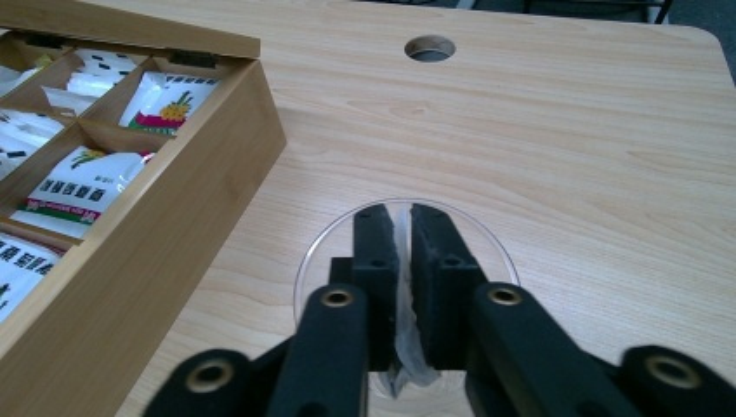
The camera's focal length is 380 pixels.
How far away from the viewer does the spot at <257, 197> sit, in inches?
About 10.6in from the camera.
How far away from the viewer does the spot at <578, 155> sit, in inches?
About 10.7in from the camera.
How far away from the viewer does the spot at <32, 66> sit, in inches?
About 11.9in from the camera.
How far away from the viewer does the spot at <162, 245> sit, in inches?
About 7.7in from the camera.
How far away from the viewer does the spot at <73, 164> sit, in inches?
About 8.0in from the camera.
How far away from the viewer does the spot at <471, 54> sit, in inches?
About 14.0in from the camera.
